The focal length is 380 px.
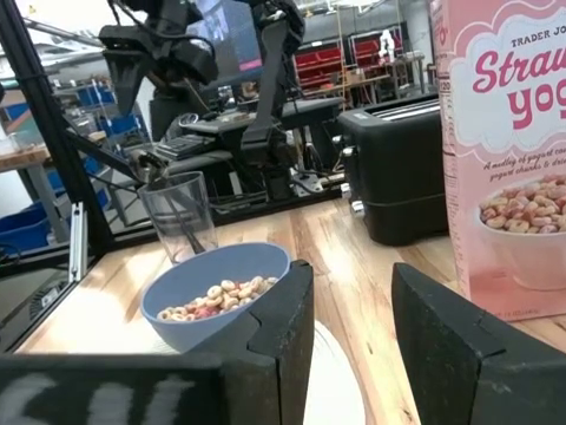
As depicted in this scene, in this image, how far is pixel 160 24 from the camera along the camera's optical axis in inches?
20.32

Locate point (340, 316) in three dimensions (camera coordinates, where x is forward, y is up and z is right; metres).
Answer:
(0.396, -0.108, 0.060)

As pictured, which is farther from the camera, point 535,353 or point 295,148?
point 295,148

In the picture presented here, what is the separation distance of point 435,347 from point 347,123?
0.479m

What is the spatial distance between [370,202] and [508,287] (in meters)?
0.215

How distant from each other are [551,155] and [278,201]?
1.765 feet

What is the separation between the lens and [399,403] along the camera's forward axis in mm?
280

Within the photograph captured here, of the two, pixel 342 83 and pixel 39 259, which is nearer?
pixel 39 259

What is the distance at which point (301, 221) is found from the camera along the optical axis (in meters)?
0.677

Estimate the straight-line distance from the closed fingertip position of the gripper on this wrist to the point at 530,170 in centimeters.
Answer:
23.1

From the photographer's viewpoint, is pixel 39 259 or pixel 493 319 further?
pixel 39 259

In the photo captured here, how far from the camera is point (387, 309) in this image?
387 mm

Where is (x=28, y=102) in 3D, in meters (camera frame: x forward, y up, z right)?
(0.724, 0.194, -0.445)

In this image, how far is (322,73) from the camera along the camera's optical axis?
392.2 centimetres

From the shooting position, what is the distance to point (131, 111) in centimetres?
50.3

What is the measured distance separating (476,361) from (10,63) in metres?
0.854

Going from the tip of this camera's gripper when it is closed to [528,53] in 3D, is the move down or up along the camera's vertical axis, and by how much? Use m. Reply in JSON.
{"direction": "up", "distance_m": 0.123}

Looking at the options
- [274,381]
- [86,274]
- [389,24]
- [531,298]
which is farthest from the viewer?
[389,24]

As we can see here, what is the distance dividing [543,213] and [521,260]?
43 millimetres

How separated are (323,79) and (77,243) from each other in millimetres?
3597

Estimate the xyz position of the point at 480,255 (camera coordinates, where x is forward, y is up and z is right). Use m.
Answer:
(0.303, -0.035, 0.162)

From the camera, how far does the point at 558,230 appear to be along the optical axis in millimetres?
278

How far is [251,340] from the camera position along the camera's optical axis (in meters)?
0.065

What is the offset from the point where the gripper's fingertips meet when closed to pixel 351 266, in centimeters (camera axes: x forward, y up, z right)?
(37.8, -4.9, 6.7)

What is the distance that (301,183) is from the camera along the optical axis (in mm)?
760

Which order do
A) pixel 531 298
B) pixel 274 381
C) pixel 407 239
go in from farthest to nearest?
pixel 407 239 > pixel 531 298 > pixel 274 381

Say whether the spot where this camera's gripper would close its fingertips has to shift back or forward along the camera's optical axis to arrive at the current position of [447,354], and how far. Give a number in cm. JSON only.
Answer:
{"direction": "back", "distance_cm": 3.3}
